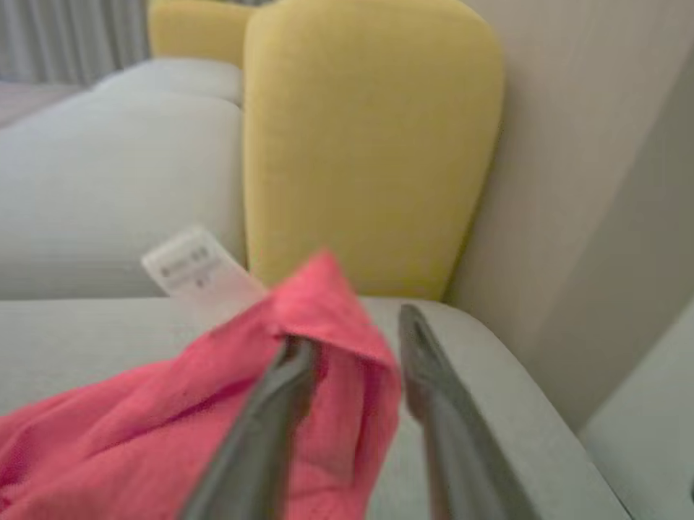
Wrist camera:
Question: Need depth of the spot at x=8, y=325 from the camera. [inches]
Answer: Estimated at 12in.

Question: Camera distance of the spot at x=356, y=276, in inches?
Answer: It's about 20in away.

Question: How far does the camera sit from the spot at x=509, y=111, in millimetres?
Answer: The spot at x=509, y=111 sits about 455mm away.

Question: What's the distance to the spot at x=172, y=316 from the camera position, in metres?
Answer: 0.34m.

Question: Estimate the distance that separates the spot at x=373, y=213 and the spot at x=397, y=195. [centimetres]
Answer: ~4cm

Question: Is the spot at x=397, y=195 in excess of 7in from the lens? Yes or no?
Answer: Yes.

